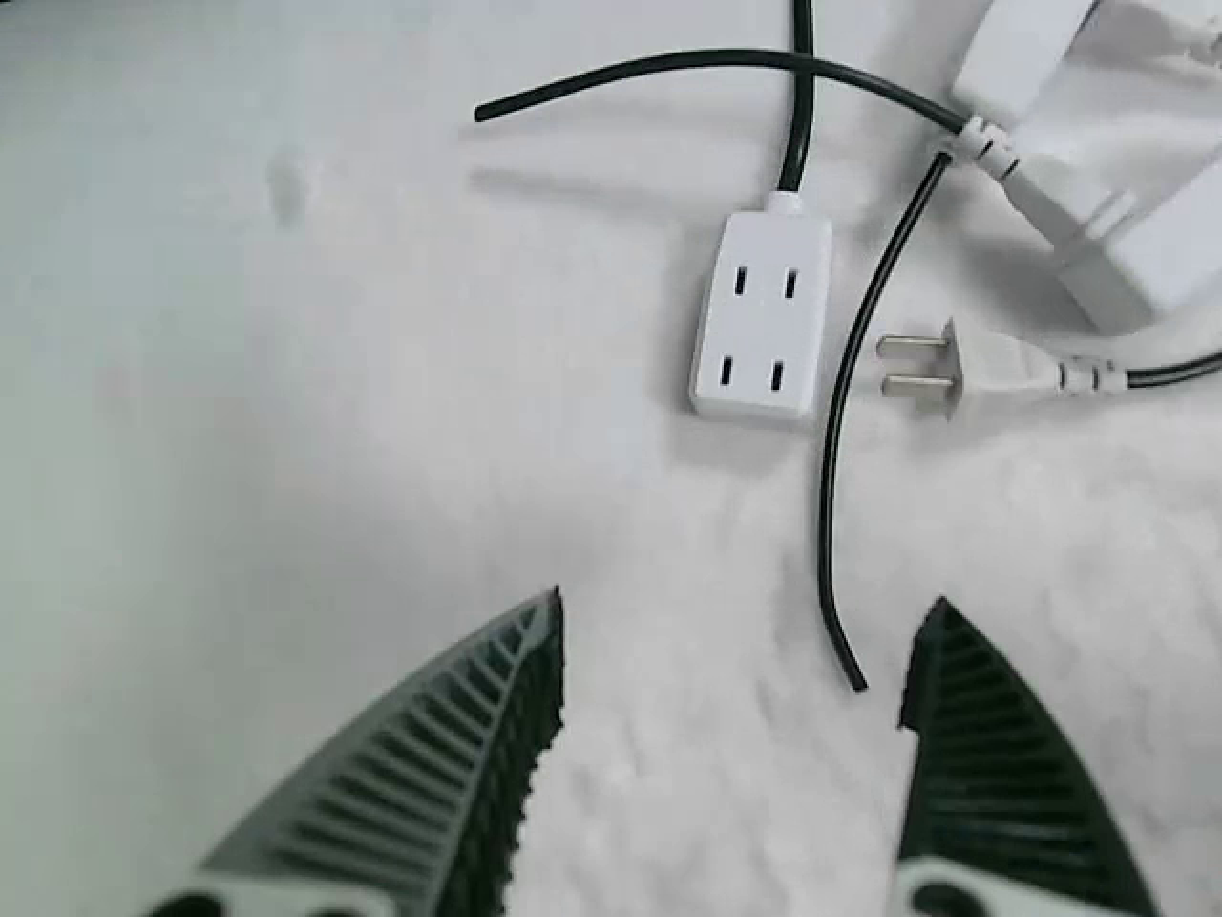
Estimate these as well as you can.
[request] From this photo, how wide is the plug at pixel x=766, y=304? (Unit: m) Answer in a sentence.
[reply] My estimate is 0.027 metres.
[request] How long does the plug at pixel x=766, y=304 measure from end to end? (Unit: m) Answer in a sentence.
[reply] I'd put the plug at pixel x=766, y=304 at 0.059 metres.
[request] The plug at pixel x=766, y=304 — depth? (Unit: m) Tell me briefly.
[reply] 0.202 metres or so.
